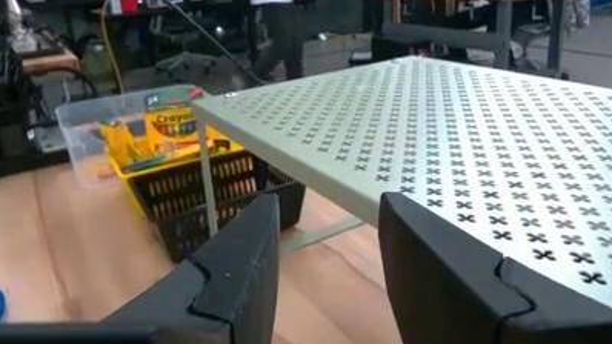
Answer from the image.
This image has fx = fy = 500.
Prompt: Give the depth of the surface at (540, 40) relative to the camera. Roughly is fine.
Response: 337 centimetres

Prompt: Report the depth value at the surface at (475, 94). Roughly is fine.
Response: 35 centimetres

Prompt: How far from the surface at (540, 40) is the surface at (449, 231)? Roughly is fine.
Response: 375 centimetres

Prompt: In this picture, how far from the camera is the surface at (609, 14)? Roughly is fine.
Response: 539 centimetres

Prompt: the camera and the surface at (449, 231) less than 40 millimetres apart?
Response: no

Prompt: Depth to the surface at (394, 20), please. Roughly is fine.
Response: 391 centimetres

